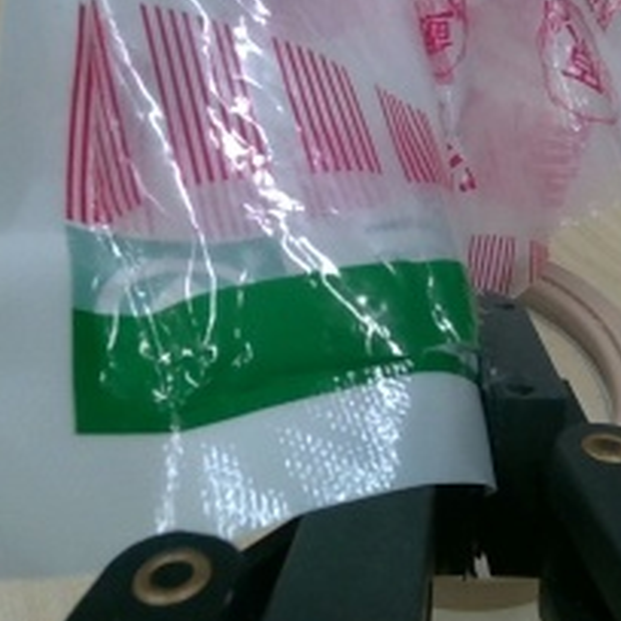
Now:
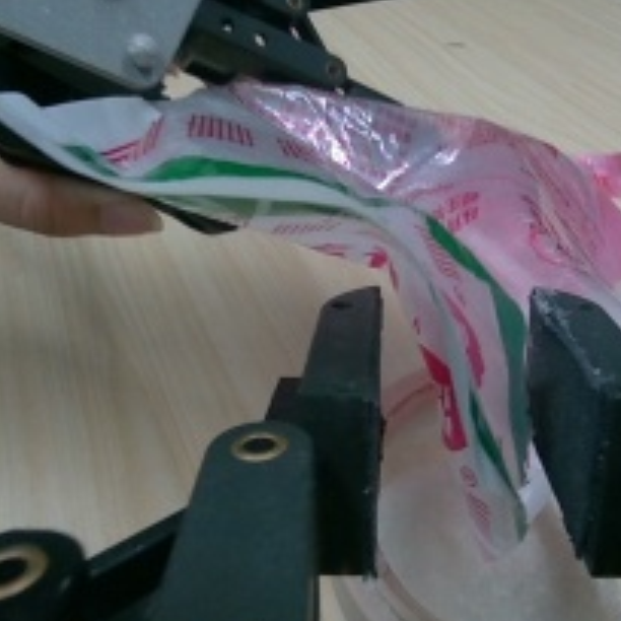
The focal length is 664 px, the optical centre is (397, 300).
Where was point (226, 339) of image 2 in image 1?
hidden
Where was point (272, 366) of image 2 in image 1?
hidden
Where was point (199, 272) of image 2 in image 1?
hidden
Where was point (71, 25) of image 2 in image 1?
out of view
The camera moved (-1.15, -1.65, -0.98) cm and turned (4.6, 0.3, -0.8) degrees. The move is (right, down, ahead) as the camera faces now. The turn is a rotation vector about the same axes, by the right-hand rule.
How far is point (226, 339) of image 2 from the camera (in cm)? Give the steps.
Same point in image 1: hidden, so can't triangulate
Estimated depth ≈ 29.3 cm
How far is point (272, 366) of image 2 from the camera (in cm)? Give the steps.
Same point in image 1: hidden, so can't triangulate
Estimated depth ≈ 28.2 cm
